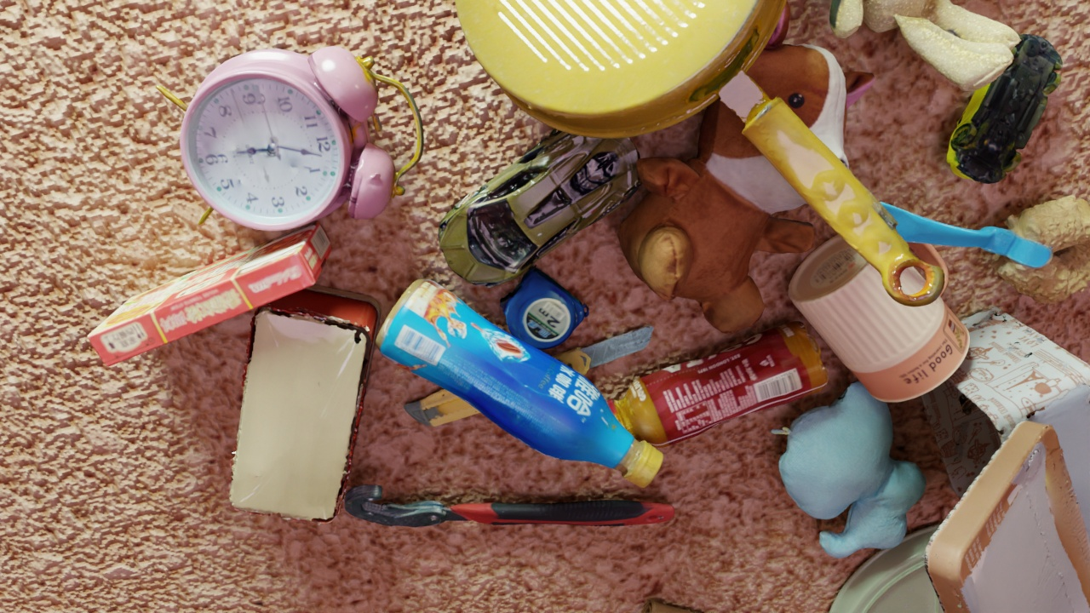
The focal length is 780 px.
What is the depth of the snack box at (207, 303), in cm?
53.6
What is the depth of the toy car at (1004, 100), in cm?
55.2
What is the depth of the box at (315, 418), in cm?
57.3
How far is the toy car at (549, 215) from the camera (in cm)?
55.0
